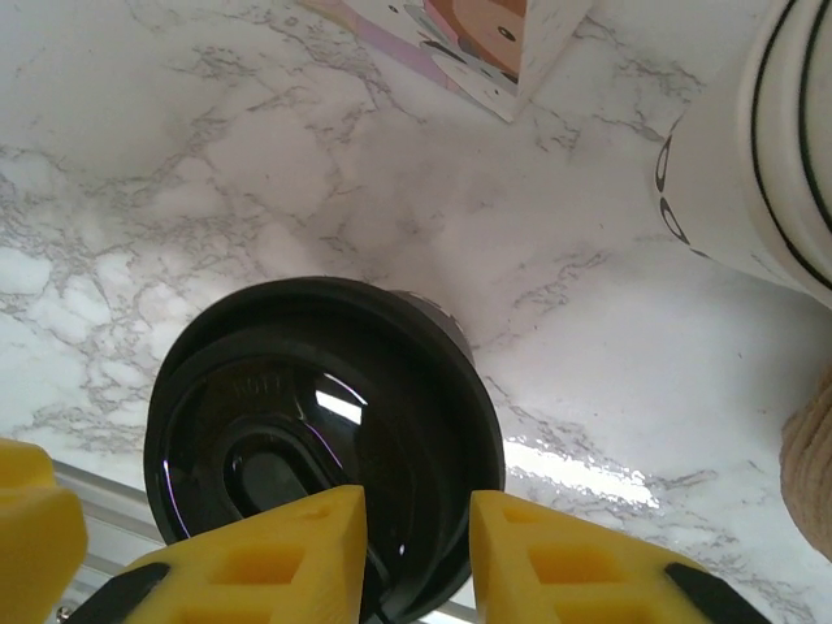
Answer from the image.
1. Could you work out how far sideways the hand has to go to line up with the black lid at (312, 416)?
I'd say 2.1 cm to the left.
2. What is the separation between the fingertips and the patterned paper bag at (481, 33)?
11.9 cm in a straight line.
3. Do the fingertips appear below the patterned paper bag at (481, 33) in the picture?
Yes.
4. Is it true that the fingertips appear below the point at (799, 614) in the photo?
No.
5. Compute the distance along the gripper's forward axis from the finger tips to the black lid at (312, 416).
I'd say 1.6 cm.
